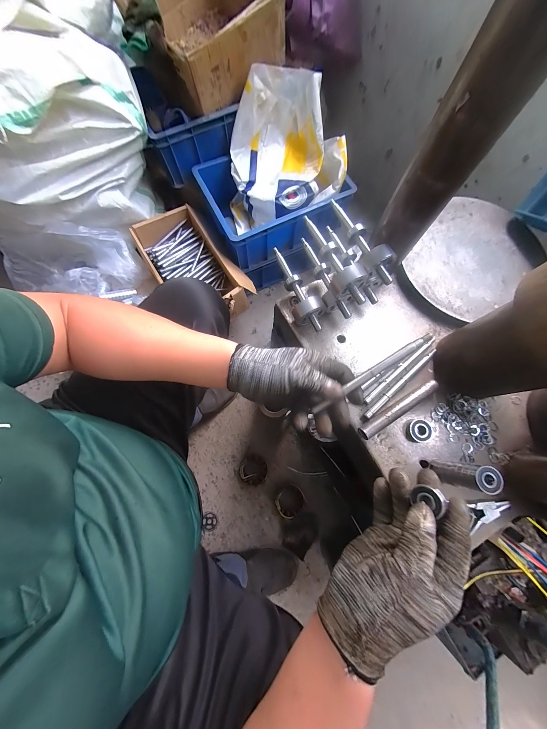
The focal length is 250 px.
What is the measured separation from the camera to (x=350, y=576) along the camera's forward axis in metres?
0.23

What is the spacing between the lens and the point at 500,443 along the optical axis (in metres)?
0.38

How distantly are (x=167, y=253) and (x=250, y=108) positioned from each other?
435mm

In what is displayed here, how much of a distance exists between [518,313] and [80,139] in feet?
2.90

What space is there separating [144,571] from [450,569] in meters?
0.30

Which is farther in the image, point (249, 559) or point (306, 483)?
point (306, 483)

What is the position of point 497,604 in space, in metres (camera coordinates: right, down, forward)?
(0.355, 0.380, 0.393)

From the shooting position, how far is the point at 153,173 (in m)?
0.82

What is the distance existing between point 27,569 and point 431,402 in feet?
1.59

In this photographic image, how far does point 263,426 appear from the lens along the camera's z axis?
797 mm

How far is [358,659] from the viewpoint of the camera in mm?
197

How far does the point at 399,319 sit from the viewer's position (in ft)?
1.42

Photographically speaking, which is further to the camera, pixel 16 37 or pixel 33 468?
pixel 16 37

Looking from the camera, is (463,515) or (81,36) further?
(81,36)

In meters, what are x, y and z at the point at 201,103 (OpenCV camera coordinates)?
(-0.183, -0.661, 0.627)

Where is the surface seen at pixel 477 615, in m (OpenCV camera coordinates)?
(0.330, 0.406, 0.401)

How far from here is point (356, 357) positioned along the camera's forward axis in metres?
0.41

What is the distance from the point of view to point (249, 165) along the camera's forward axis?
0.72 meters

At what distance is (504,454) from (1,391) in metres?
0.61

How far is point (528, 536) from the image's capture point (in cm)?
42.4

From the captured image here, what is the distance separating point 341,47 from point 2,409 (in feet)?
3.99

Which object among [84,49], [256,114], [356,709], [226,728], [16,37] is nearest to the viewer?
[356,709]

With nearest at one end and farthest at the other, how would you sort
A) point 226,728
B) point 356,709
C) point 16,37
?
point 356,709, point 226,728, point 16,37
